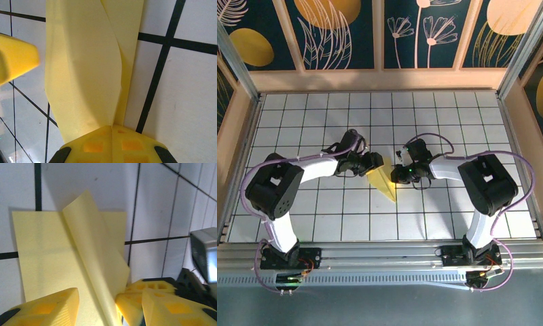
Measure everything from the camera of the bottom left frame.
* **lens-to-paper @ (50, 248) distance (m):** 0.096
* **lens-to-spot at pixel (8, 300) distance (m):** 0.085
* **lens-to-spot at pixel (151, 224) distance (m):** 0.180
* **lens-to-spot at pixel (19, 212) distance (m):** 0.079
